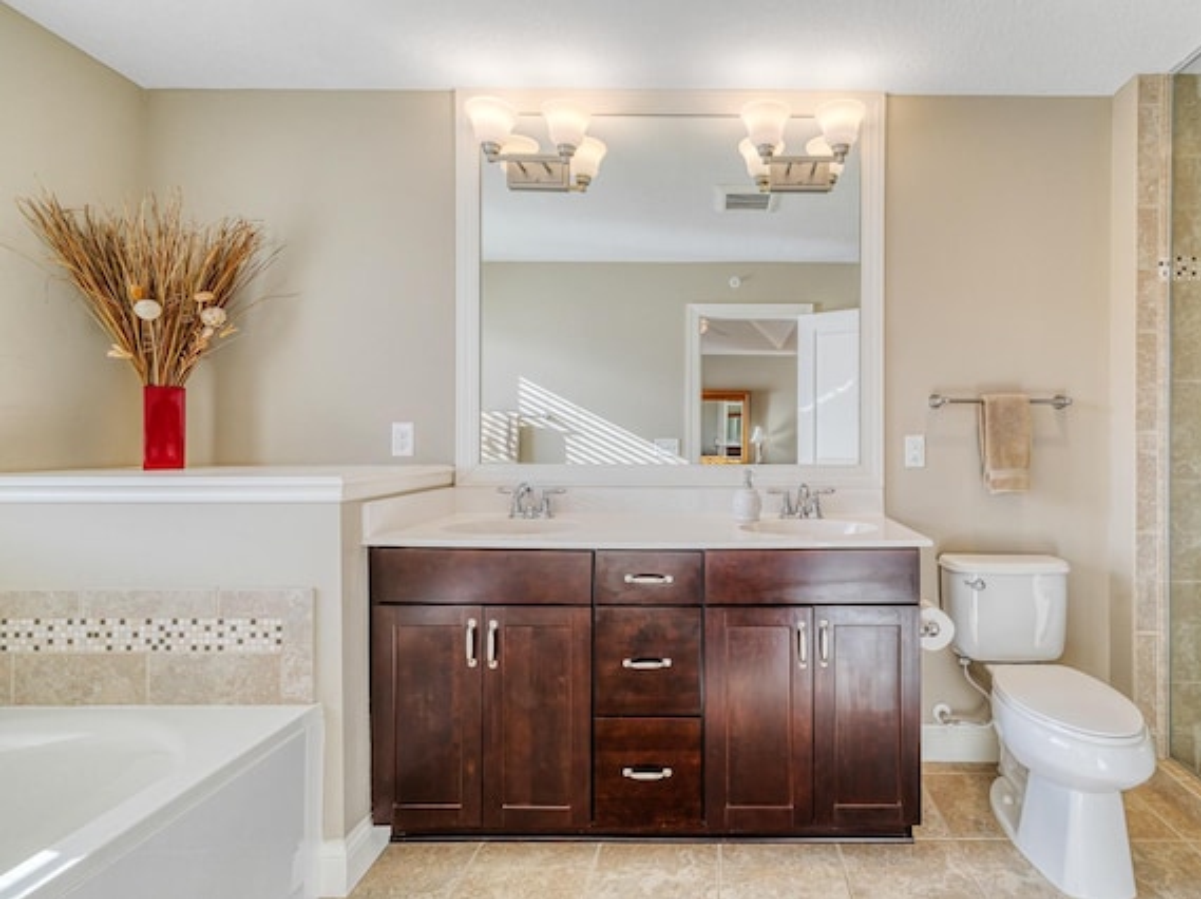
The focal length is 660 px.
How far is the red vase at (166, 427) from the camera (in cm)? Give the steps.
Opposite edges: (164, 386), (164, 470)
Physical size ≈ 25.4 cm
Apparent size = 470 - 386 = 84 px
Distance from the camera = focal length × physical size / apparent size = 660 × 25.4 / 84 = 199.6 cm
